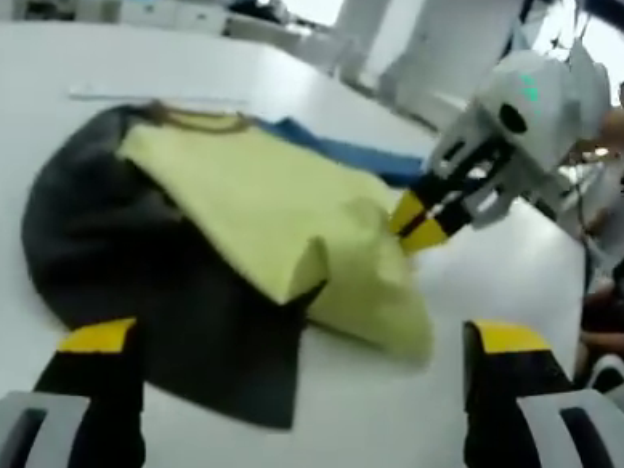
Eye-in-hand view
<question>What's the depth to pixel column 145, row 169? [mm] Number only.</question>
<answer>221</answer>
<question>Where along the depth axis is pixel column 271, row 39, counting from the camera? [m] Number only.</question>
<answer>2.385</answer>
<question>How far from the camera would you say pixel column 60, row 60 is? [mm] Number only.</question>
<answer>393</answer>
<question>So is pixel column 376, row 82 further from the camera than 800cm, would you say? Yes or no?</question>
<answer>no</answer>
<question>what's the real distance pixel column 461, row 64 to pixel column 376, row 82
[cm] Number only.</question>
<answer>132.8</answer>
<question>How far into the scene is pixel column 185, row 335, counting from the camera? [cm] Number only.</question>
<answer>16.5</answer>
